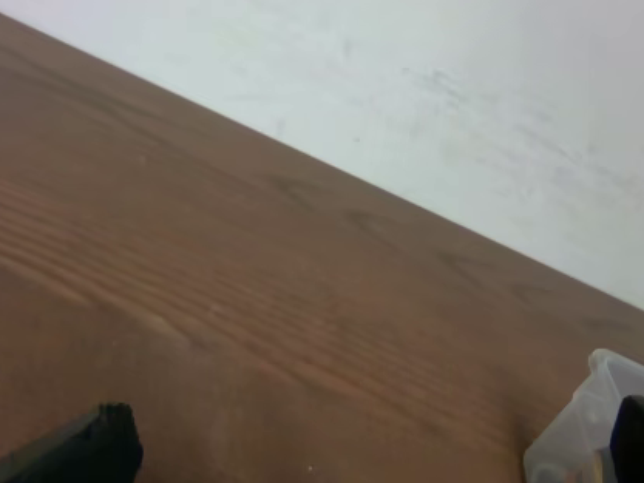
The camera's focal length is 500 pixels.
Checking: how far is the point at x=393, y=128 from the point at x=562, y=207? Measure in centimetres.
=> 23.8 centimetres.
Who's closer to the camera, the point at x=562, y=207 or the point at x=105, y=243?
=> The point at x=105, y=243.
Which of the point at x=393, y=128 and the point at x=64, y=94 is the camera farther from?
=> The point at x=393, y=128.
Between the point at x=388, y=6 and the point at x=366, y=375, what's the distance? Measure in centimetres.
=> 39.1 centimetres.
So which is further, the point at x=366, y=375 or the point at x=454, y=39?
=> The point at x=454, y=39.
